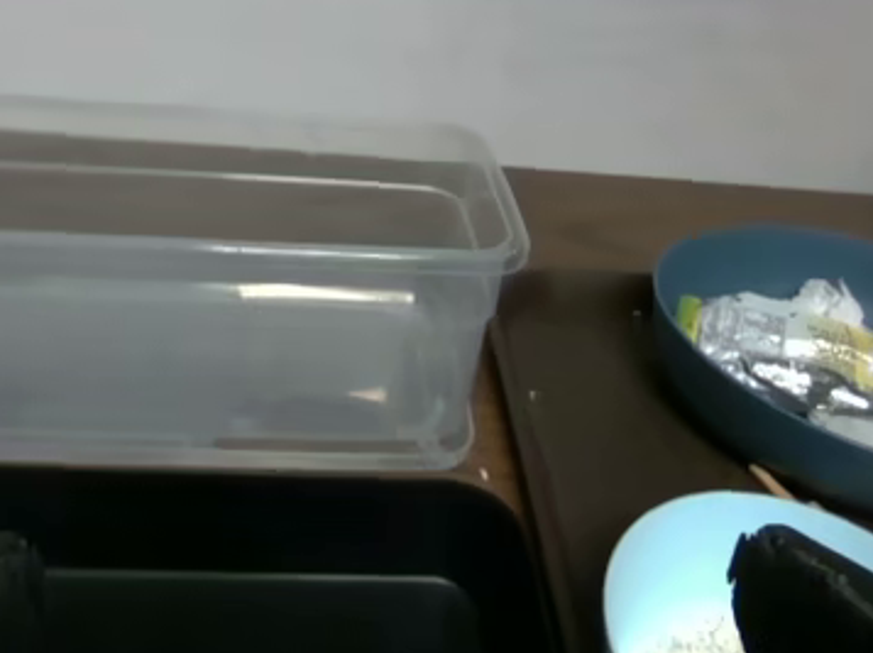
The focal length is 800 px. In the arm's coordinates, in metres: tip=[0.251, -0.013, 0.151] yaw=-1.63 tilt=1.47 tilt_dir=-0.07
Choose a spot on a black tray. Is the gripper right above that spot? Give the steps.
Black tray: pixel (272, 602)
Where the gripper would land: below the picture
Error right in the picture ≈ -0.020 m
Error up in the picture ≈ 0.111 m
Picture right, in the arm's axes = (cos(yaw), sin(yaw)) = (cos(-1.63), sin(-1.63)) = (-0.059, -0.998)
Picture up, in the arm's axes = (-sin(yaw), cos(yaw)) = (0.998, -0.059)
Move = error right × picture right + error up × picture up = -0.020 × (-0.059, -0.998) + 0.111 × (0.998, -0.059) = (0.112, 0.013) m
New position = tip + move = (0.251, -0.013) + (0.112, 0.013) = (0.363, 0.000) m
Distance to move = √(0.112² + 0.013²) = 0.113 m
Lined up (within 0.02 m)? 0.113 ≥ 0.02, so no
